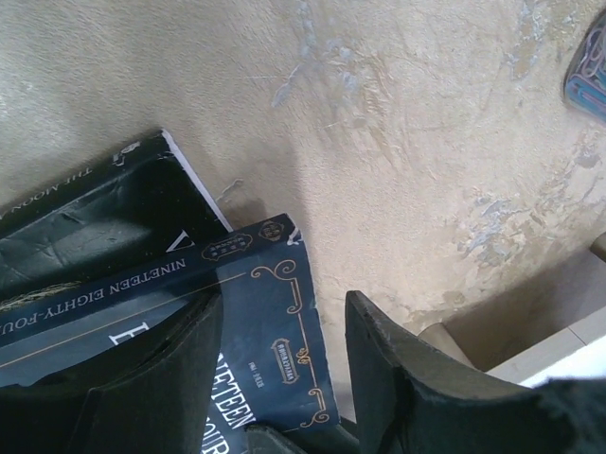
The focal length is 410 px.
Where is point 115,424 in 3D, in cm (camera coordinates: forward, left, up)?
(6.2, 2.9, -3.1)

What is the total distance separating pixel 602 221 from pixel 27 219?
0.357 metres

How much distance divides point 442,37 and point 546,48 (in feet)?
0.193

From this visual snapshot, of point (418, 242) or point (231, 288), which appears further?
point (418, 242)

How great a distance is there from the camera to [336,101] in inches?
6.15

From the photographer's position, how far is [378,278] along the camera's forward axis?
0.238 meters

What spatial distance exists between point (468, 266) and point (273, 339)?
15.5 cm

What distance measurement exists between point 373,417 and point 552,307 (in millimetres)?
353

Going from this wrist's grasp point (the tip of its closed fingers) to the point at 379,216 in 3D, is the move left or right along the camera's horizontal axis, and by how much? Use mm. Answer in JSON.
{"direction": "right", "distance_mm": 46}

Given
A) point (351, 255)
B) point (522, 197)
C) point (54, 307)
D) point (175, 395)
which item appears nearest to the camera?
point (175, 395)

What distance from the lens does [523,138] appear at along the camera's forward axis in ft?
0.688

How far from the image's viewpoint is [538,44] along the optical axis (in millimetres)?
176

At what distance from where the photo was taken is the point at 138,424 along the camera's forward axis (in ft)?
0.233

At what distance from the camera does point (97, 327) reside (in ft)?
0.449

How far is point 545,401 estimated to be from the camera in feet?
0.109

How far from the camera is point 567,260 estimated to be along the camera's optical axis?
32.0cm

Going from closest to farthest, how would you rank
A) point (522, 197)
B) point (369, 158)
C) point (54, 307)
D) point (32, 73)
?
1. point (32, 73)
2. point (54, 307)
3. point (369, 158)
4. point (522, 197)

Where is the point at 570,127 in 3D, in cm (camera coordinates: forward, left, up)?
(21.8, -14.5, 5.4)

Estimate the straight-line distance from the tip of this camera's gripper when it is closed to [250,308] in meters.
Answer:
0.018

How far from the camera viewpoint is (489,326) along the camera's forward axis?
34.2 cm

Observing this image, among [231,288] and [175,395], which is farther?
[231,288]

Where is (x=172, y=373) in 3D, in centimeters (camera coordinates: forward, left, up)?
(8.9, 2.9, -3.2)

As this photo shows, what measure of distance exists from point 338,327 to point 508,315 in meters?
0.179

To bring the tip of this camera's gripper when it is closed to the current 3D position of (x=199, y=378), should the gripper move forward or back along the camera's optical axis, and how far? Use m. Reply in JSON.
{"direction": "back", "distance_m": 0.036}

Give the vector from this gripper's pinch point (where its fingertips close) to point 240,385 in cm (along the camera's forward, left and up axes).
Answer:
(3.9, 2.1, -4.7)

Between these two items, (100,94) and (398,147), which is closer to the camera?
(100,94)

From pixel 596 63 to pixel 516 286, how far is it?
7.17 inches
